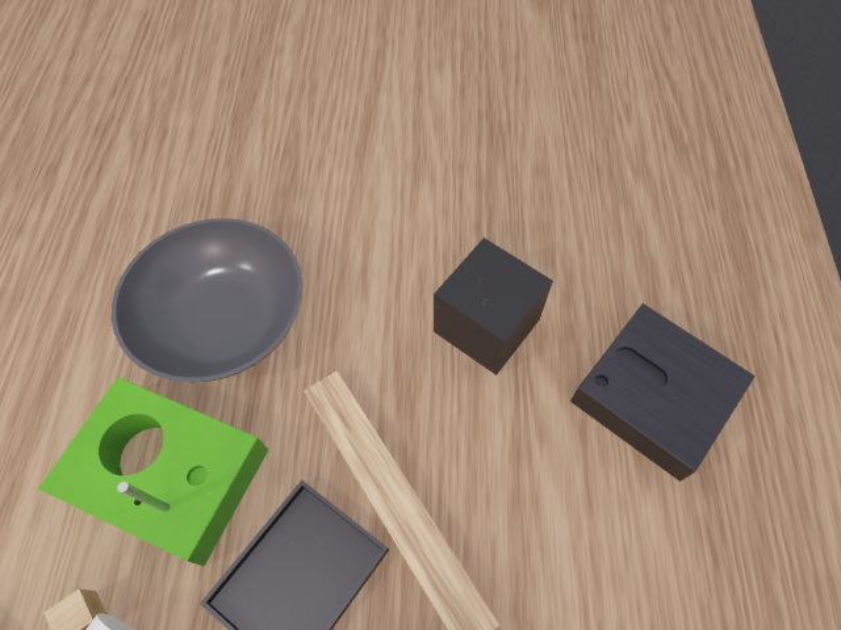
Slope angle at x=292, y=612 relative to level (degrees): 0
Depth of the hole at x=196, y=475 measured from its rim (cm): 0.5
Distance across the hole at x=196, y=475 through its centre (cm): 1.2
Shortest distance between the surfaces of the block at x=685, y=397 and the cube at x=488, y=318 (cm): 5.0
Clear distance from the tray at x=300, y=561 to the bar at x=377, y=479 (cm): 0.5
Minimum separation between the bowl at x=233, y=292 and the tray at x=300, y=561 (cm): 7.7
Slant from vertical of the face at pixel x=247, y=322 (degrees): 90
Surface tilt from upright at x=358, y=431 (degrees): 90
